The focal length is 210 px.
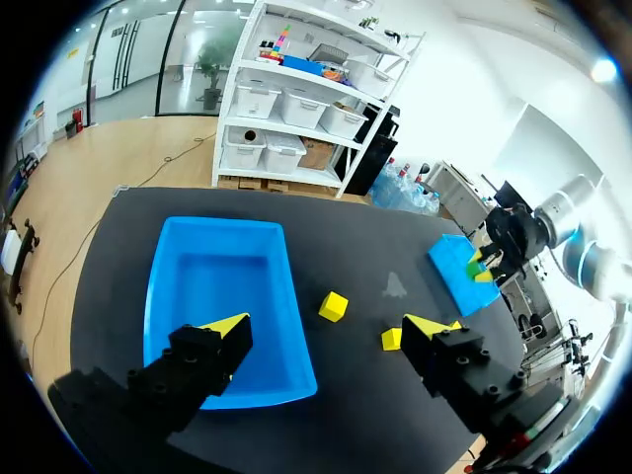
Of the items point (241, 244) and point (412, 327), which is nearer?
point (412, 327)

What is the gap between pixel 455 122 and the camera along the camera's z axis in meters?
2.083

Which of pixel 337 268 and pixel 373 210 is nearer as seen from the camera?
pixel 337 268

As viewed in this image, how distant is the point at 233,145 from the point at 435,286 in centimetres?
138.5

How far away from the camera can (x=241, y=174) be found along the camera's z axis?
1.411 meters

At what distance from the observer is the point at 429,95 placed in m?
1.752

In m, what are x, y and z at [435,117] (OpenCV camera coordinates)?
(1.379, -1.556, 1.988)

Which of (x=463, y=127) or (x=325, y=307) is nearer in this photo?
(x=325, y=307)

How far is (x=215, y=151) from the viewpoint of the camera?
121.8 centimetres

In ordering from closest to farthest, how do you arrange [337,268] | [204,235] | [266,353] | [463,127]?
[266,353] < [204,235] < [337,268] < [463,127]

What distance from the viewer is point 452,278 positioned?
18.22 inches

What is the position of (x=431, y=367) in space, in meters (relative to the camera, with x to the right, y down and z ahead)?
(0.048, 0.058, 0.073)

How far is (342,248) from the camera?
16.41 inches

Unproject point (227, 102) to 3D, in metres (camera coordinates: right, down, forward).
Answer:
(-0.608, -0.866, 0.973)

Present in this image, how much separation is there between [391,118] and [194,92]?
2489 mm

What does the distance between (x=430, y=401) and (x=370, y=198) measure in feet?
6.531

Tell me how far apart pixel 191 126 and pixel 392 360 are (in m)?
2.782

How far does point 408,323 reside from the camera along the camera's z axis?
4.20 inches

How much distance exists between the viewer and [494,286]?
45.6 cm

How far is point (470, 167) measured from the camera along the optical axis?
2758 mm

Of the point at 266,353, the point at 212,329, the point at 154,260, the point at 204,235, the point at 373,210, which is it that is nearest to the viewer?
the point at 212,329

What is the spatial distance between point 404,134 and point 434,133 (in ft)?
1.672

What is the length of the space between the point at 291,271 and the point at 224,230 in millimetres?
127
